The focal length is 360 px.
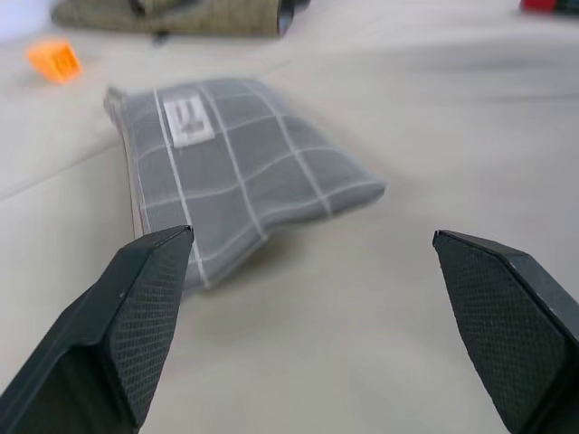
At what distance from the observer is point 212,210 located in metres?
0.174

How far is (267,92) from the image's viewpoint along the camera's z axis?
0.247 m

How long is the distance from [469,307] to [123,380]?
0.075 m

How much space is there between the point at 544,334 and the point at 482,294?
0.018m

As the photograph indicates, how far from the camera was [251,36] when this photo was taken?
1.419ft

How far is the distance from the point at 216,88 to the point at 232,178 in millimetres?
97

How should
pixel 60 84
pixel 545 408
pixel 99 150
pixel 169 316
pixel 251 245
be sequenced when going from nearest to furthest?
pixel 545 408 → pixel 169 316 → pixel 251 245 → pixel 99 150 → pixel 60 84

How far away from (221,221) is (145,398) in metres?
0.104

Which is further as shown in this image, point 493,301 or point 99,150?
point 99,150

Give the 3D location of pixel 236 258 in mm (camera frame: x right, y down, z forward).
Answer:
(-22, 17, 153)

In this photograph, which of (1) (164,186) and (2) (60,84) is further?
(2) (60,84)

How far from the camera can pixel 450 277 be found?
0.097 meters

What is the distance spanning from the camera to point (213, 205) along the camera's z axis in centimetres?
17.6

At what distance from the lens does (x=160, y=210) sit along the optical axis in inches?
7.05

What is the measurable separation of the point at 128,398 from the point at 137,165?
0.167 meters

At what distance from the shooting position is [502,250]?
2.98 inches

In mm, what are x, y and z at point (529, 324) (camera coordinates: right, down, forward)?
(44, 19, 64)

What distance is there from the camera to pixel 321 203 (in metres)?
0.159

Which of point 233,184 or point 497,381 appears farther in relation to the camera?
point 233,184

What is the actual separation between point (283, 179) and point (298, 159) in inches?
0.61

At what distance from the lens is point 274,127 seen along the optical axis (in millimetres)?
205

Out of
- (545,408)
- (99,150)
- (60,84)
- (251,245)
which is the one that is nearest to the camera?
(545,408)

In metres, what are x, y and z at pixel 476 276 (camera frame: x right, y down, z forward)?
(0.043, 0.013, 0.081)
